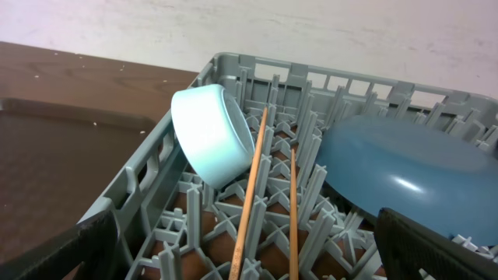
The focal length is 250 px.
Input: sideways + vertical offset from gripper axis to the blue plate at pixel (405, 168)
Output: right 141 millimetres, down 46 millimetres
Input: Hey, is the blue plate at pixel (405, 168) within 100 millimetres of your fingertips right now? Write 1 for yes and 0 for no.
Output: 0
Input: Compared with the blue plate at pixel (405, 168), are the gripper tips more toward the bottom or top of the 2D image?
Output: bottom
